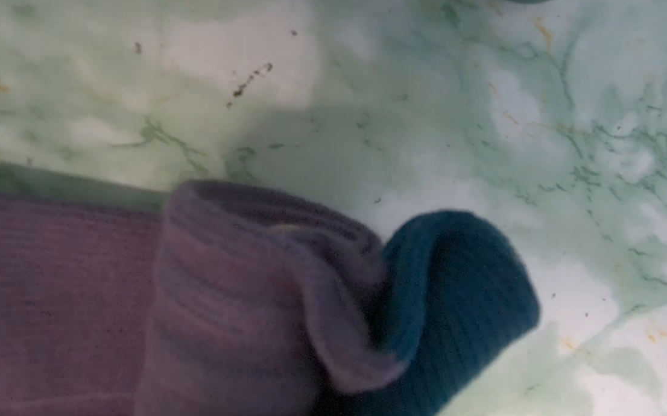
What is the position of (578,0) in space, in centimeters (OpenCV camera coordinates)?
(7.8, -6.2, 11.9)

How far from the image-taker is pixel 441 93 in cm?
11.4

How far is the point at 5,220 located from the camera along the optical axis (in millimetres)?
94

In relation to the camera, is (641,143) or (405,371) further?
(641,143)

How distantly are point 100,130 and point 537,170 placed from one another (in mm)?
124

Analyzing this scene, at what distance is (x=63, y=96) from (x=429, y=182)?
0.094 metres

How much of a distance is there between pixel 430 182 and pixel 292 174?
1.61 inches

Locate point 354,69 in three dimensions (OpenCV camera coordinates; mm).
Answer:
(6, -36, 107)

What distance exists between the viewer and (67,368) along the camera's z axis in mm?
101

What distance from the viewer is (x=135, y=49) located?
9.5 centimetres

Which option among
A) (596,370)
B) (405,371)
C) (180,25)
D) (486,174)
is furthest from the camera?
(596,370)

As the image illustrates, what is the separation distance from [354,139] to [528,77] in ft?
0.194

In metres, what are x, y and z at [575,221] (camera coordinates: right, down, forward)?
(0.084, 0.004, 0.134)

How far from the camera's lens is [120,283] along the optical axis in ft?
0.330

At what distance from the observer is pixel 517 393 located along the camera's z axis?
14.1cm

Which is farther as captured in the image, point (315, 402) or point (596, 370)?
point (596, 370)

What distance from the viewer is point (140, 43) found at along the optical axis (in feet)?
0.312

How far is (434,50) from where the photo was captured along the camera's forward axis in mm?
111

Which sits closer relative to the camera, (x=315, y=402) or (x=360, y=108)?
(x=315, y=402)

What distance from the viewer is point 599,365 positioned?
0.149 meters

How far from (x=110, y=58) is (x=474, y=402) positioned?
0.467ft

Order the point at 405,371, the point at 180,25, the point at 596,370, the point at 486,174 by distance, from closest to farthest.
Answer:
the point at 405,371 → the point at 180,25 → the point at 486,174 → the point at 596,370
